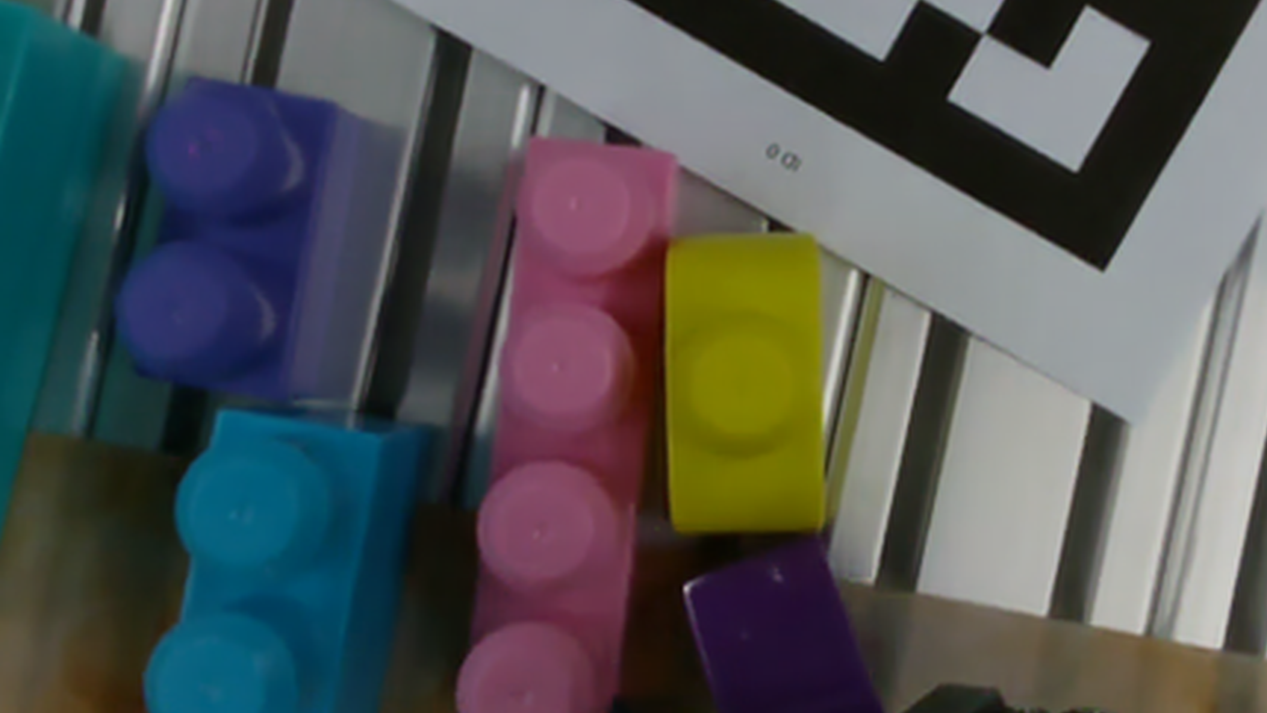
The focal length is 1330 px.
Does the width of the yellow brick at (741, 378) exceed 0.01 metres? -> Yes
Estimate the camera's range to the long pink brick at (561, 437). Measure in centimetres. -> 26.5 centimetres
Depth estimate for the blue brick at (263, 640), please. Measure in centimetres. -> 23.8 centimetres
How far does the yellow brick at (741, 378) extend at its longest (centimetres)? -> 6.0 centimetres
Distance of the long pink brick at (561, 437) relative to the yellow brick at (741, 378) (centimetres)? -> 4.4 centimetres
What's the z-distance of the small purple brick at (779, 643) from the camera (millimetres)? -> 265 millimetres
